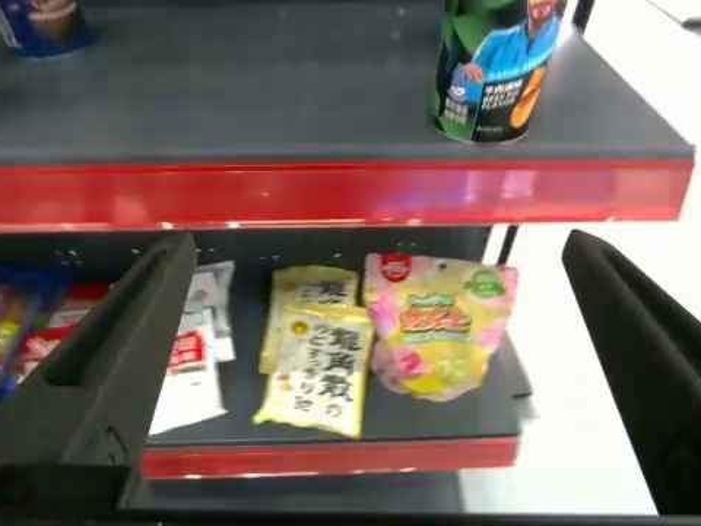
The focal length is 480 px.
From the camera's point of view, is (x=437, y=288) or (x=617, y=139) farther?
(x=437, y=288)

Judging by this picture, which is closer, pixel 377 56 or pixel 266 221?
pixel 266 221

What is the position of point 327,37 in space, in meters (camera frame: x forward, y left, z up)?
(0.449, 0.022, 0.213)

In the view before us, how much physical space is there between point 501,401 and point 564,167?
46.3 cm

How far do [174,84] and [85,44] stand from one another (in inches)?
4.52

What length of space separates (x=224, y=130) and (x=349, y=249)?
0.487 m

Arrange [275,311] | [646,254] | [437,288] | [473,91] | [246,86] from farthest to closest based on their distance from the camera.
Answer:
[646,254] → [275,311] → [437,288] → [246,86] → [473,91]

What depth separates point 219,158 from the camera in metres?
0.304

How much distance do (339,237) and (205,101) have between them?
446 mm

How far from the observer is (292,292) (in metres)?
0.761

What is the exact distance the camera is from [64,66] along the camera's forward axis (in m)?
0.389

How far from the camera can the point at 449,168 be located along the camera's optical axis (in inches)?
12.41

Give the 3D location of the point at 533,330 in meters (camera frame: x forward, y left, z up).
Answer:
(1.433, -0.542, -0.201)

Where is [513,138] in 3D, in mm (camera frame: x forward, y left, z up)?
(321, -108, 83)

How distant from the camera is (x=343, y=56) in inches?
16.46

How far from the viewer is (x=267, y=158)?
0.305 metres

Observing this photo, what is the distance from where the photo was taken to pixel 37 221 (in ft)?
1.025

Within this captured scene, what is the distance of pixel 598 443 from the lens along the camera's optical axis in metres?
1.213

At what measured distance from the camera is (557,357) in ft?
4.510

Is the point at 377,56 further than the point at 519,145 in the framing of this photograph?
Yes

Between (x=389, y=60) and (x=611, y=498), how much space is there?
116.7 centimetres

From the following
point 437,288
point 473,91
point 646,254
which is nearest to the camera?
point 473,91

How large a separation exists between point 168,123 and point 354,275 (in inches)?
19.88
